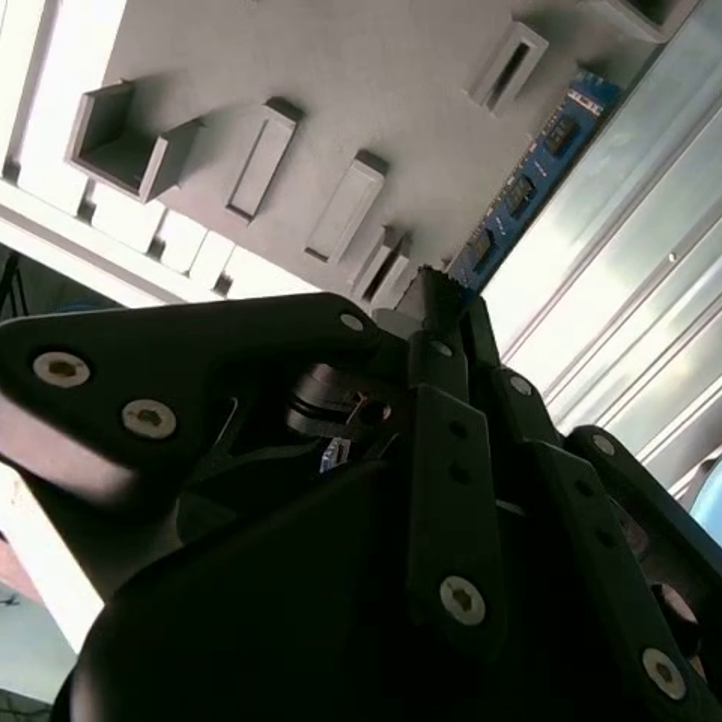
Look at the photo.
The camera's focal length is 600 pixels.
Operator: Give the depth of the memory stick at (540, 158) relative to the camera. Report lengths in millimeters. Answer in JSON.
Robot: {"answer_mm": 150}
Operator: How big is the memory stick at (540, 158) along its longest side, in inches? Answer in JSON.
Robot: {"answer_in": 2.3}
